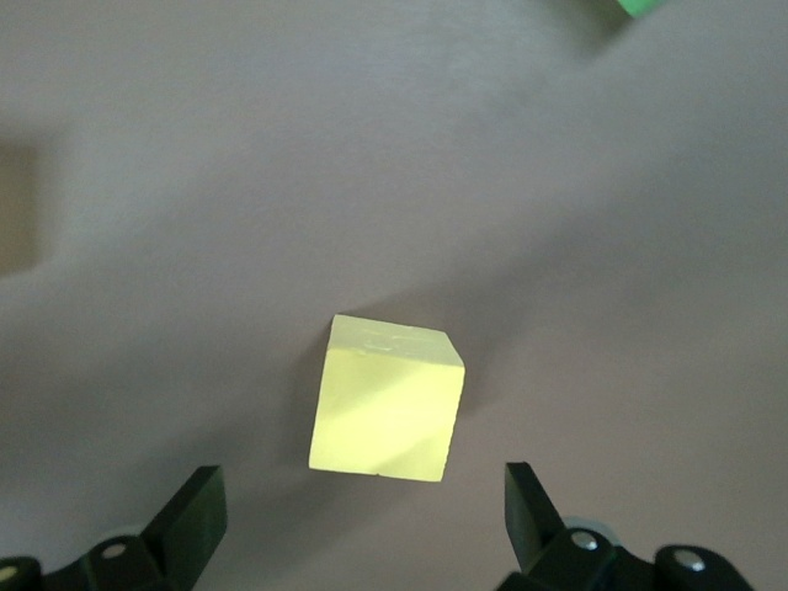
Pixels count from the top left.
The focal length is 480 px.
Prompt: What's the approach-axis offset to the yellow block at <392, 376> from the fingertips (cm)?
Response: roughly 4.1 cm

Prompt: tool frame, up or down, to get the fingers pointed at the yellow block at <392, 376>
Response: up

